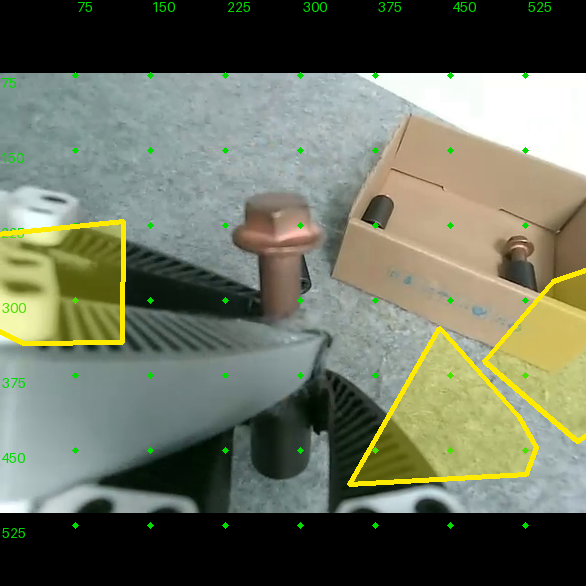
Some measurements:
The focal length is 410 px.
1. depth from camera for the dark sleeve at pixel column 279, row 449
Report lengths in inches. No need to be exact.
5 in
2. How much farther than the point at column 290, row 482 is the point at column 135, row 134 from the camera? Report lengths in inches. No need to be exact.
7 in
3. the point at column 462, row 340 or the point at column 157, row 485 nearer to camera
the point at column 157, row 485
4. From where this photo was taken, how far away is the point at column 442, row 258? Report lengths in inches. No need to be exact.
9 in
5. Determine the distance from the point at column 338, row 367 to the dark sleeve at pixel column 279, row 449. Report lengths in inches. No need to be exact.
5 in
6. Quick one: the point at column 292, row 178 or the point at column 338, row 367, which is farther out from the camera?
the point at column 292, row 178
